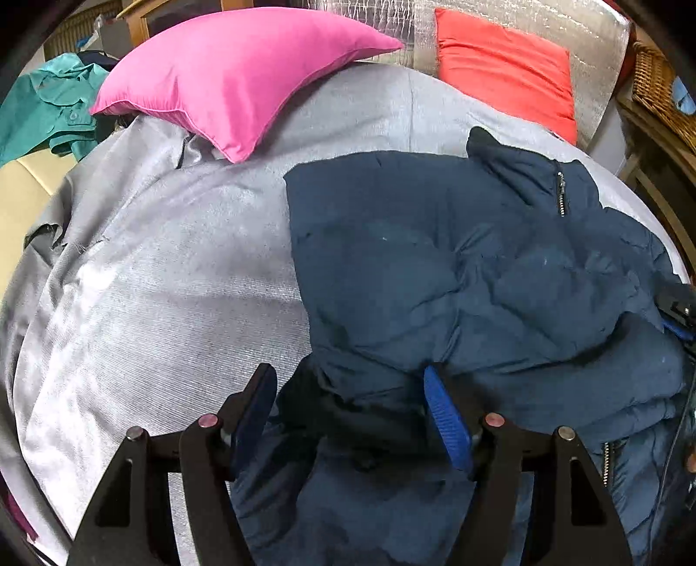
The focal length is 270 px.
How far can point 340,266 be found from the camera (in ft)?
0.440

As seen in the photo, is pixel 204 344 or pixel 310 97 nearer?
pixel 204 344

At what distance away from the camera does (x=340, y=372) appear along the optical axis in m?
0.120

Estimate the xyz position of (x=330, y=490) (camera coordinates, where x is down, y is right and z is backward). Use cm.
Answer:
(8.9, -0.8, -10.1)

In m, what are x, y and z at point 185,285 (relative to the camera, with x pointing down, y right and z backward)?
(-0.010, -0.119, -0.170)

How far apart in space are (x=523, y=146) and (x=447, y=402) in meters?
0.426

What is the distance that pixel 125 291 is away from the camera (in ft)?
0.552

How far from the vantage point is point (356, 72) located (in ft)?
0.959

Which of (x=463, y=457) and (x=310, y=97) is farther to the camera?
(x=310, y=97)

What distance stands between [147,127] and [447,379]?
1.506 ft

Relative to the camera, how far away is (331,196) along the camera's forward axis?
0.165m

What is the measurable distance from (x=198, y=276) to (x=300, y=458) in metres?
0.141

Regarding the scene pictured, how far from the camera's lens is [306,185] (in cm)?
17.4

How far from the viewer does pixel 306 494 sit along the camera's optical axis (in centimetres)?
10.1

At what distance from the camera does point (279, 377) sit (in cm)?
13.8

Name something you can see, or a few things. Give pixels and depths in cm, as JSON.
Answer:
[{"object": "grey cover", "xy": [165, 283], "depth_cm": 17.1}]

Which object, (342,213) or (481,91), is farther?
(481,91)

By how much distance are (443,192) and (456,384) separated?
5.55 inches
